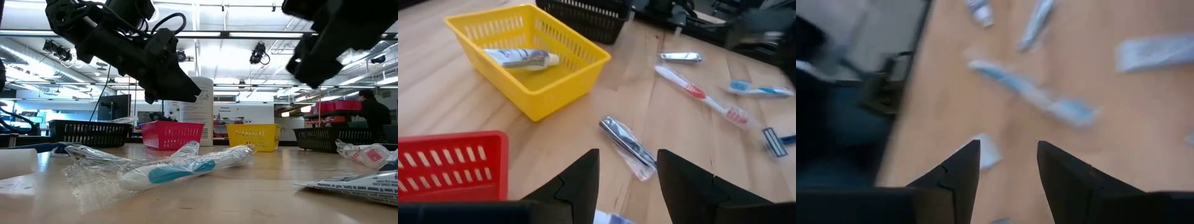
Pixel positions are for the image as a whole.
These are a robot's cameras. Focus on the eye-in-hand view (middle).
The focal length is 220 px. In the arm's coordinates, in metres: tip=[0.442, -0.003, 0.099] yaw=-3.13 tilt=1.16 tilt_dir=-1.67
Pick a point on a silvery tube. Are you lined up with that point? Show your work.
Silvery tube: pixel (627, 139)
Spot straight below the gripper: (597, 223)
Error right in the picture ~ 0.029 m
Error up in the picture ~ 0.091 m
Picture right, in the arm's axes = (cos(yaw), sin(yaw)) = (cos(-3.13), sin(-3.13)) = (-1.000, -0.012)
Picture up, in the arm's axes = (-sin(yaw), cos(yaw)) = (0.012, -1.000)
Move = error right * picture right + error up * picture up = 0.029 * (-1.000, -0.012) + 0.091 * (0.012, -1.000) = (-0.028, -0.091) m
Goal = tip + move = (0.442, -0.003) + (-0.028, -0.091) = (0.414, -0.094) m
Distance to move = sqrt((-0.028)**2 + (-0.091)**2) = 0.095 m
Lined up (within 0.02 m)? 0.095 >= 0.02, so no
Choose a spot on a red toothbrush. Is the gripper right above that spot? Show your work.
Red toothbrush: pixel (702, 96)
Spot straight below the gripper: (597, 223)
Error right in the picture ~ 0.147 m
Error up in the picture ~ 0.191 m
Picture right, in the arm's axes = (cos(yaw), sin(yaw)) = (cos(-3.13), sin(-3.13)) = (-1.000, -0.012)
Picture up, in the arm's axes = (-sin(yaw), cos(yaw)) = (0.012, -1.000)
Move = error right * picture right + error up * picture up = 0.147 * (-1.000, -0.012) + 0.191 * (0.012, -1.000) = (-0.145, -0.193) m
Goal = tip + move = (0.442, -0.003) + (-0.145, -0.193) = (0.297, -0.196) m
Distance to move = sqrt((-0.145)**2 + (-0.193)**2) = 0.241 m
Lined up (within 0.02 m)? 0.241 >= 0.02, so no
